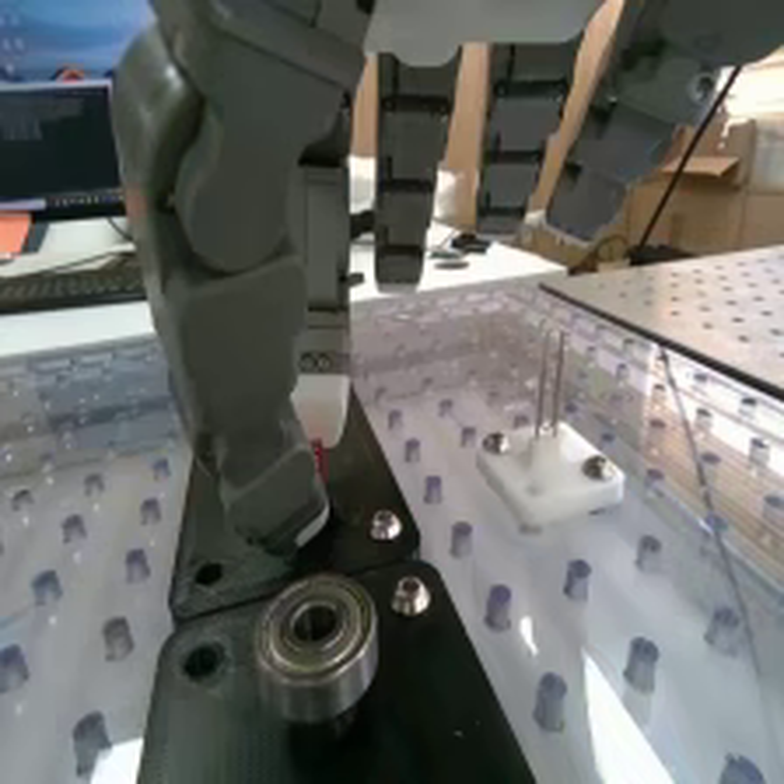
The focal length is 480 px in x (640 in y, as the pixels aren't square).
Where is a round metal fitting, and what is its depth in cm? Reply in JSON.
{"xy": [292, 645], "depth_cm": 8.7}
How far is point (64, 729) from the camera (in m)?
0.105
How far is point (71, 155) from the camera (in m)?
0.848
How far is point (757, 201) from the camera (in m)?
2.402
